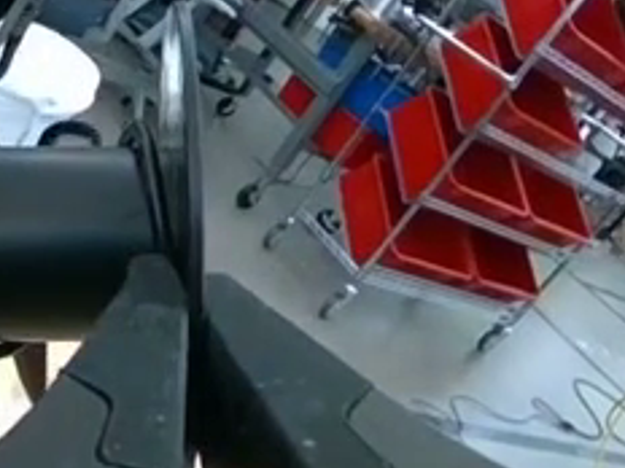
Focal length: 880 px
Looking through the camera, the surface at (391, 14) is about 12.2 ft away.
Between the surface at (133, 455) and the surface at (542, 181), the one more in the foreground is the surface at (133, 455).
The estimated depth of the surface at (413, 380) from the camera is 11.5 ft.
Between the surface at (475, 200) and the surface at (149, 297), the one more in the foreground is the surface at (149, 297).
